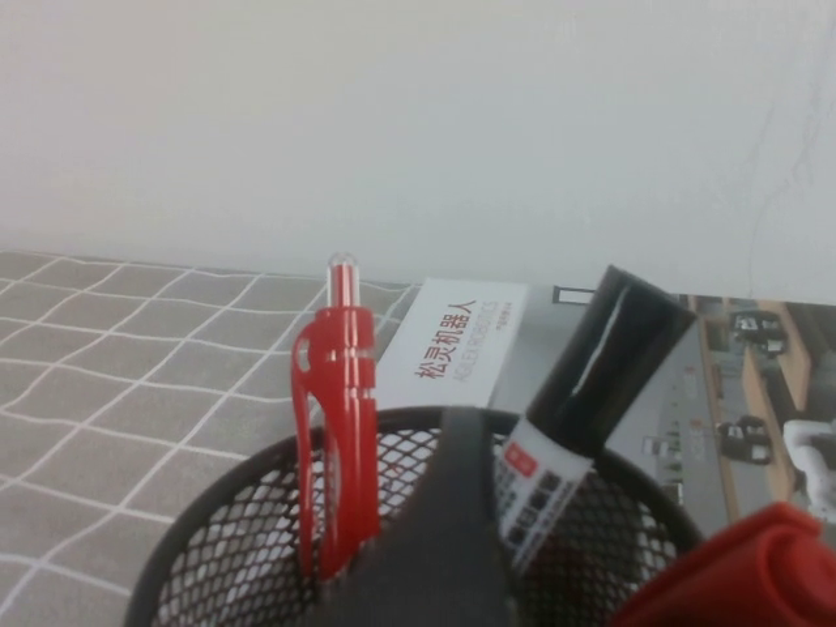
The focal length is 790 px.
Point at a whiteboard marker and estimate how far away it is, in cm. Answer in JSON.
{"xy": [634, 323], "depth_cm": 13.1}
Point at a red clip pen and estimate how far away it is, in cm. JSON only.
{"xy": [337, 378], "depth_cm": 15.2}
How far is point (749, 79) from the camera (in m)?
0.357
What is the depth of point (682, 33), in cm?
35.6
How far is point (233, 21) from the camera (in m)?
0.421
